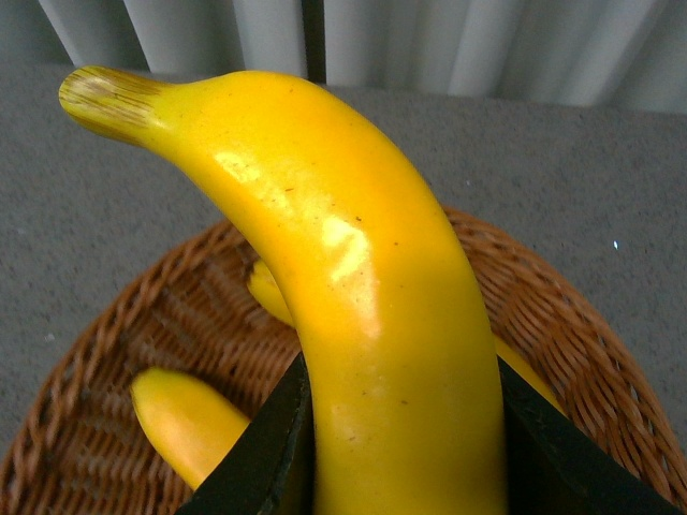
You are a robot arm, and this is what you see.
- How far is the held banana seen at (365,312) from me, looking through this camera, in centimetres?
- 6.9 centimetres
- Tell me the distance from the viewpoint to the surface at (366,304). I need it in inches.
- 2.7 inches
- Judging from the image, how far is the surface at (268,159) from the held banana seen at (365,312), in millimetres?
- 33 millimetres
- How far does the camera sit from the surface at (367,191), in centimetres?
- 7.4 centimetres
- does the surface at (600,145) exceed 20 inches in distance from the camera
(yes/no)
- no
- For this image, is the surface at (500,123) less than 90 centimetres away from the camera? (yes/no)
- yes
